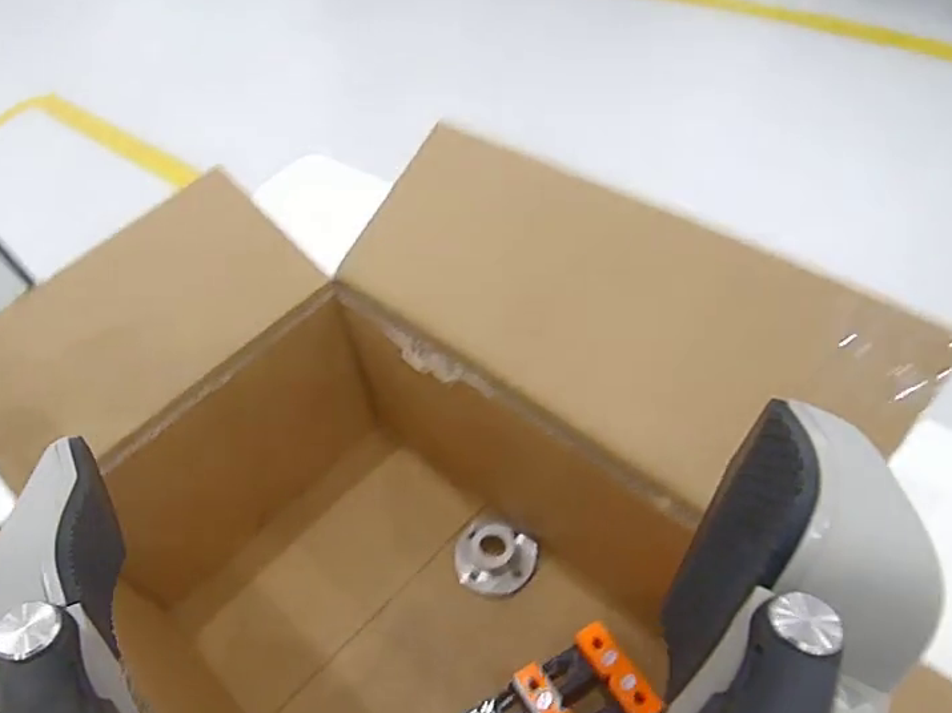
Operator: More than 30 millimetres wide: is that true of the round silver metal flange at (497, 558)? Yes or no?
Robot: Yes
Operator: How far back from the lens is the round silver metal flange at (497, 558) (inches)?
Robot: Looks like 16.9 inches.
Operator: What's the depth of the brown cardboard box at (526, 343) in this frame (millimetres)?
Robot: 333 millimetres, roughly.
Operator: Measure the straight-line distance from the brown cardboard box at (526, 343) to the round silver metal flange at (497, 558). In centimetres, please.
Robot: It's about 17.0 centimetres.
